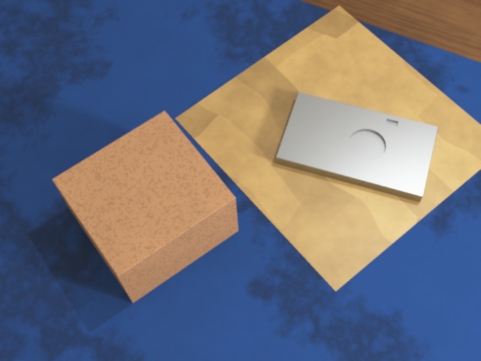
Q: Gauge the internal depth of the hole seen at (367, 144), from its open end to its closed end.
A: 0.4 cm
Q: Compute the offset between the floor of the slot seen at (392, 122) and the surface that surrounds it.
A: 0.3 cm
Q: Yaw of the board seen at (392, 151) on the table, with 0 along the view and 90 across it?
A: 69 degrees
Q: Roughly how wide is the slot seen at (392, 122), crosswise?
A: 0.8 cm
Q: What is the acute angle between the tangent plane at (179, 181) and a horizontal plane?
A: 0 degrees
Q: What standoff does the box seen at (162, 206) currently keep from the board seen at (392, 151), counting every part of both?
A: 9.7 cm
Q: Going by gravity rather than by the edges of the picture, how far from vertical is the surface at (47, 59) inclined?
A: 90 degrees
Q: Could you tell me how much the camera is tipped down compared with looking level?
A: 63 degrees
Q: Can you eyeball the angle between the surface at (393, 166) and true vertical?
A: 90 degrees
